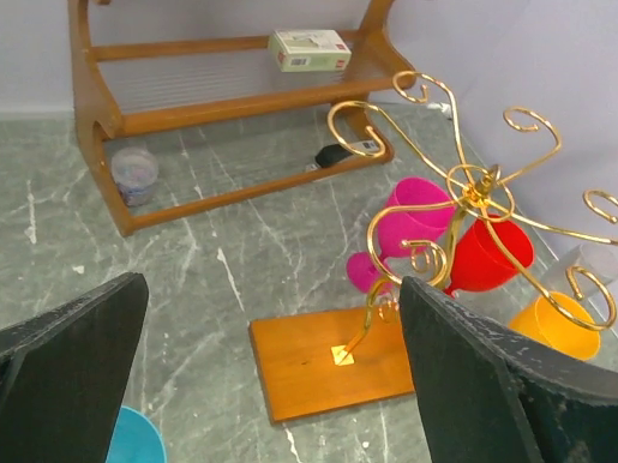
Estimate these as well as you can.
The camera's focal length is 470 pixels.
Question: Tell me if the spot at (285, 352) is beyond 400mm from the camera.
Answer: yes

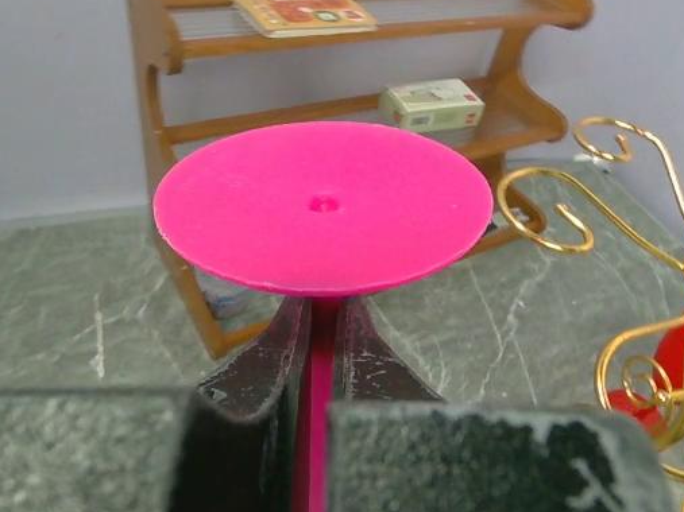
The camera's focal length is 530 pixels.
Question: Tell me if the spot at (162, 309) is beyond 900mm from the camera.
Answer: no

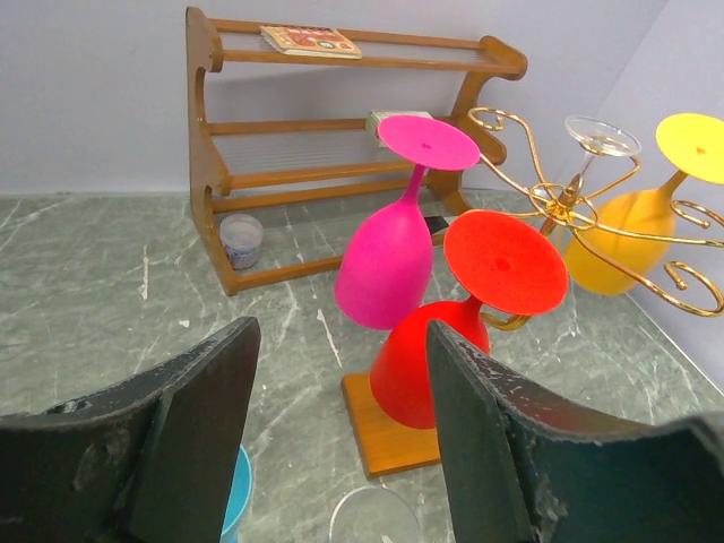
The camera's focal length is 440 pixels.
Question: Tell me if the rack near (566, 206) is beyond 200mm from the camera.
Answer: yes

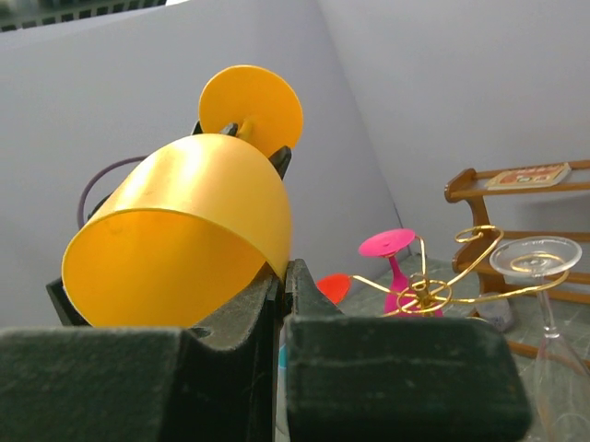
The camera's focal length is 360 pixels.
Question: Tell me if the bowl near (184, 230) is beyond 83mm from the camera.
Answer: yes

